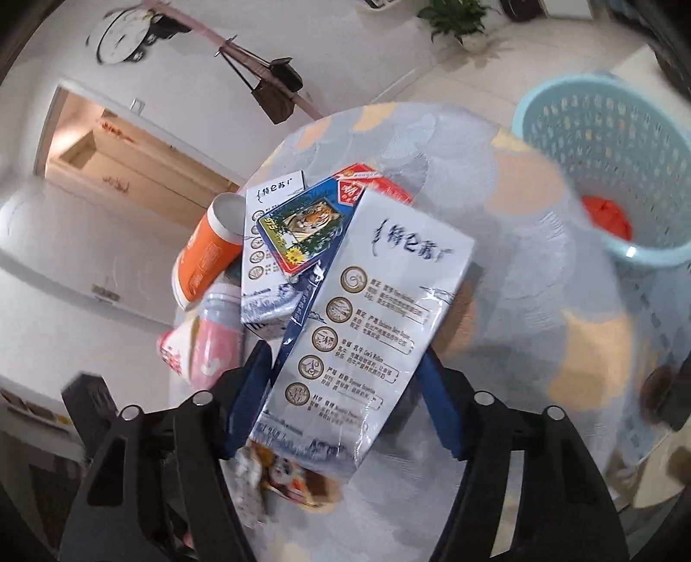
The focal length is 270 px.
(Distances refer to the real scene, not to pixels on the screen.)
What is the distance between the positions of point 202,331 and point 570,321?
273mm

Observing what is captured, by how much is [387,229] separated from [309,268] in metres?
0.048

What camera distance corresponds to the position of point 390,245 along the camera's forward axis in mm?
116

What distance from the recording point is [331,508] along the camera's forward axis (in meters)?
0.131

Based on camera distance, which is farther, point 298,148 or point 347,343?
point 298,148

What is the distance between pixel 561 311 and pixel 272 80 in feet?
4.698

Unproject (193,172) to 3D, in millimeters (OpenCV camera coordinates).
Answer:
(-1839, -1317, 2664)

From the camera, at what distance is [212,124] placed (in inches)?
50.52

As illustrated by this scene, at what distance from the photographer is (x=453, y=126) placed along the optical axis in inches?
6.35

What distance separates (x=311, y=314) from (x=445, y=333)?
0.229ft

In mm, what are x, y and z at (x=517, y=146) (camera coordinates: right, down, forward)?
(109, -85, 126)

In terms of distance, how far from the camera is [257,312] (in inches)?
5.90

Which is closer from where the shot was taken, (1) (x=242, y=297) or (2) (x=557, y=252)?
(2) (x=557, y=252)

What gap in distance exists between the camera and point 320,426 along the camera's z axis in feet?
0.343

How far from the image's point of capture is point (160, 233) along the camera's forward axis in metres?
1.816

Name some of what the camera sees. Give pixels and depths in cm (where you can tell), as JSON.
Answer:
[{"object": "tiger card box", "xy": [307, 225], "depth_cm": 15.3}, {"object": "light blue trash basket", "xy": [605, 173]}]

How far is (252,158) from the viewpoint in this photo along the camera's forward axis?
5.123ft

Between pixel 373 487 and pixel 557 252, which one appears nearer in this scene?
pixel 557 252
